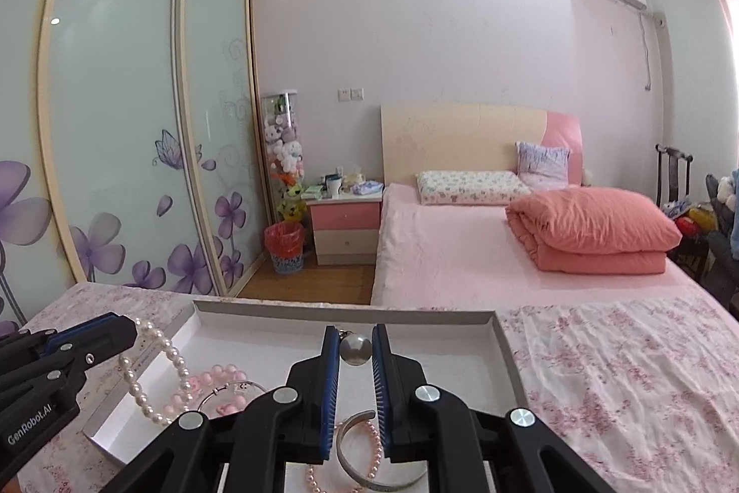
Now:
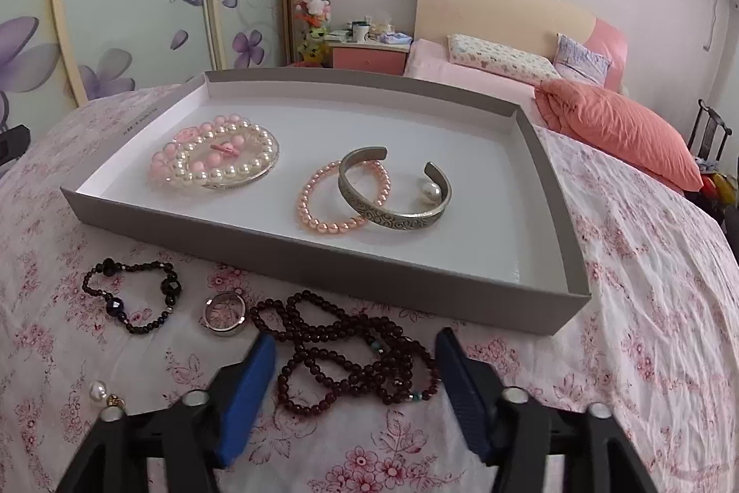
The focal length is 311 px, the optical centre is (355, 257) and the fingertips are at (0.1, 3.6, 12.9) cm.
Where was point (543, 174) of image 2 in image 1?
[518, 394]
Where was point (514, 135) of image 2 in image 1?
[491, 340]
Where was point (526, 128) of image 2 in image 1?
[502, 339]
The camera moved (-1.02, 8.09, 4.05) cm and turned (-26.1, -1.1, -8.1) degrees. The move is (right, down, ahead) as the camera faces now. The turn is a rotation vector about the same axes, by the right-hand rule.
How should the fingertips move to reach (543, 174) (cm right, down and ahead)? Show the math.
Match in image 1: (518, 394)
Lens distortion: too large to triangulate
Depth ≈ 16.9 cm
Right of the camera ≈ 12.2 cm
Down from the camera ≈ -5.3 cm
From the fingertips = (right, down, depth) - fingertips = (12.2, -5.3, 16.9) - (0.1, 3.6, 12.9) = (12.1, -8.9, 4.0) cm
Between the fingers? no
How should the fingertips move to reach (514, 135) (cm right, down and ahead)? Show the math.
Match in image 1: (491, 340)
Lens distortion: too large to triangulate
Depth ≈ 22.6 cm
Right of the camera ≈ 13.6 cm
Down from the camera ≈ -10.4 cm
From the fingertips = (right, down, depth) - fingertips = (13.6, -10.4, 22.6) - (0.1, 3.6, 12.9) = (13.5, -14.0, 9.7) cm
Between the fingers? no
